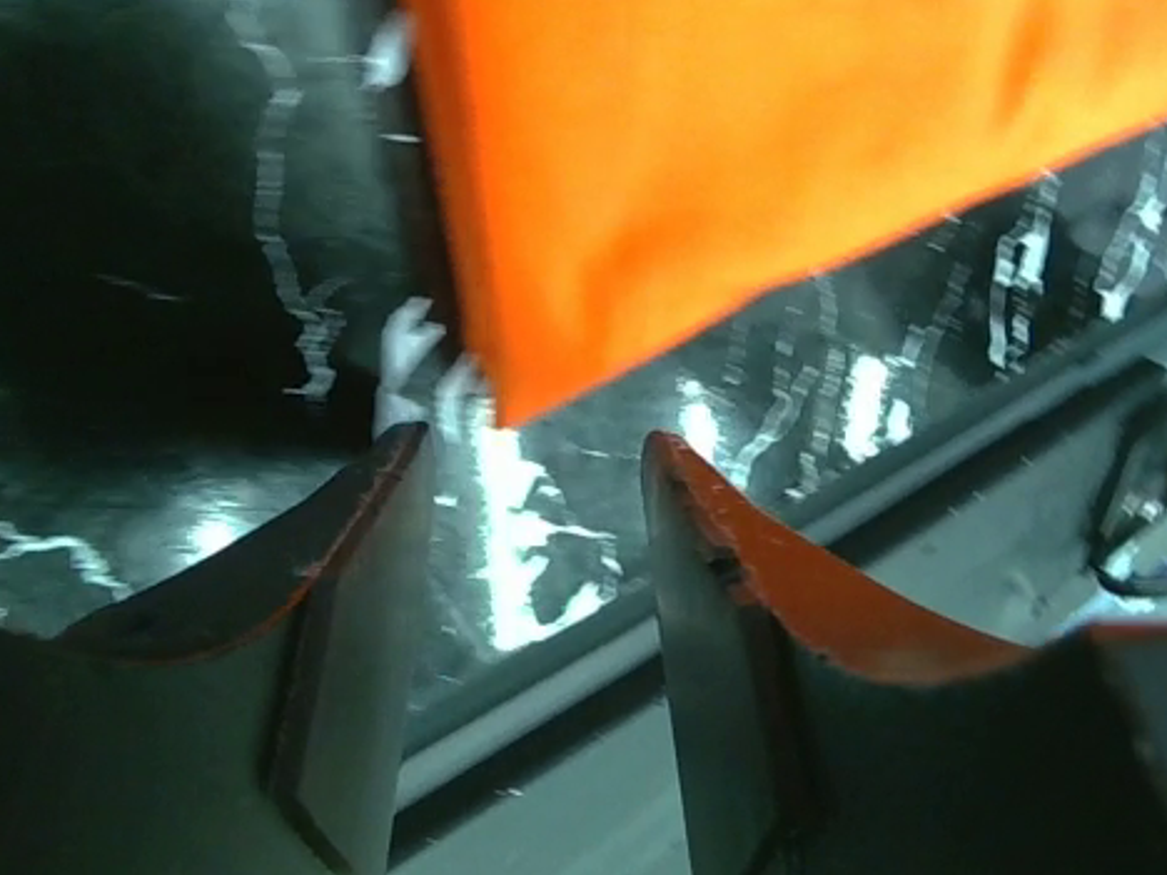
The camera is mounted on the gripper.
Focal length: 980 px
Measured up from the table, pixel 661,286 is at 16 millimeters.
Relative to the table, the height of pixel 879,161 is 18 millimeters.
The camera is 114 millimeters above the table.
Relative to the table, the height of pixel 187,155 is 0 millimeters.
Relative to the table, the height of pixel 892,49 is 17 millimeters.
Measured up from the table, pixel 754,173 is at 15 millimeters.
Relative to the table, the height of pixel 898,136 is 19 millimeters.
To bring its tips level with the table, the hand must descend 15 millimeters.
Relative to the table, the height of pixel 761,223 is 16 millimeters.
